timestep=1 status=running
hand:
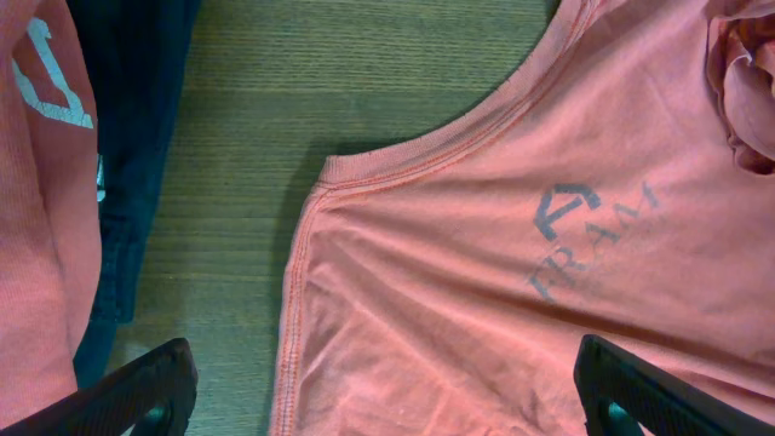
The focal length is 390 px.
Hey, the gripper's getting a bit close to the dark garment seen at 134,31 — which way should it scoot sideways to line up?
left

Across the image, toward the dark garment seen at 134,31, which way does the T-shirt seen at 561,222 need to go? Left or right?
left

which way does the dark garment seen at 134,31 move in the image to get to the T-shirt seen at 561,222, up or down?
down

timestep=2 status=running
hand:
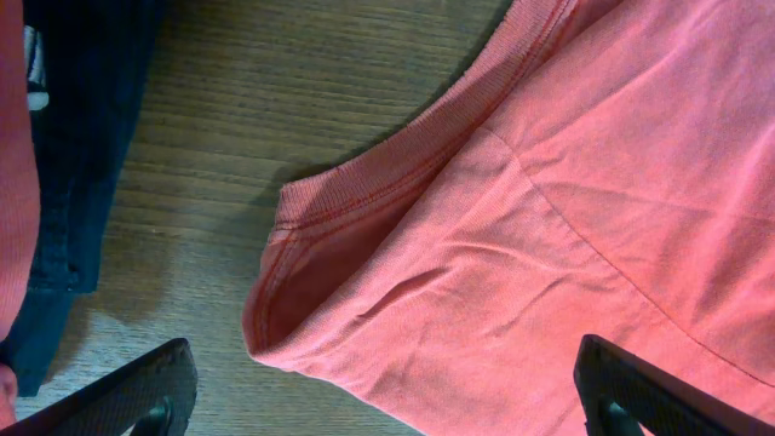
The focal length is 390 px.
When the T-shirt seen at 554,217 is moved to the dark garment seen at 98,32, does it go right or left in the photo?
left

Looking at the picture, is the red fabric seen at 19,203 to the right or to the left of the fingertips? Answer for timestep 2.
left

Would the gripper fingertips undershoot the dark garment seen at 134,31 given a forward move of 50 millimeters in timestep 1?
yes

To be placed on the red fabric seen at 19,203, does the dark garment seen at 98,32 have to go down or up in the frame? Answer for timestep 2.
down

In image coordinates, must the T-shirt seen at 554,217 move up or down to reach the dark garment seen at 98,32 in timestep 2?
up

